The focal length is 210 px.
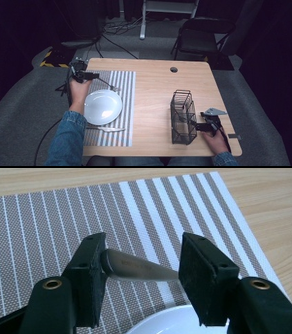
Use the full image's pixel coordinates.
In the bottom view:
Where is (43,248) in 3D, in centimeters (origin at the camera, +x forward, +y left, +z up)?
(20.1, 10.2, 0.2)

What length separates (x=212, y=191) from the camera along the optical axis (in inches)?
11.58

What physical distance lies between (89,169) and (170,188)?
0.339 ft

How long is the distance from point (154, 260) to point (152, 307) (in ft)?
0.16

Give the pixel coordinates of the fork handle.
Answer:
(131,267)

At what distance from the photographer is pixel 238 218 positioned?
0.29 m

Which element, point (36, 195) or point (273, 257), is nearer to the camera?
point (36, 195)

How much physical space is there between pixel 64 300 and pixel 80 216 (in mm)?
175

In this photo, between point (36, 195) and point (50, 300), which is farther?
point (36, 195)

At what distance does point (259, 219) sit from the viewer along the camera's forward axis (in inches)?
11.70

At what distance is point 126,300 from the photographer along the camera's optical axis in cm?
20.2

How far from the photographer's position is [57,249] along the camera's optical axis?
0.672 feet

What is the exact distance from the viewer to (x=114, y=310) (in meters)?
0.20

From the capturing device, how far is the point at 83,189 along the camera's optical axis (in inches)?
9.48

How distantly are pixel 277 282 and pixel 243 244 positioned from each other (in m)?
0.06

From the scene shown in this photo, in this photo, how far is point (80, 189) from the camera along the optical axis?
0.788ft

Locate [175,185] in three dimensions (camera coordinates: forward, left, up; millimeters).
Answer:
(281, -39, 86)

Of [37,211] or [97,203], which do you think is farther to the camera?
[97,203]
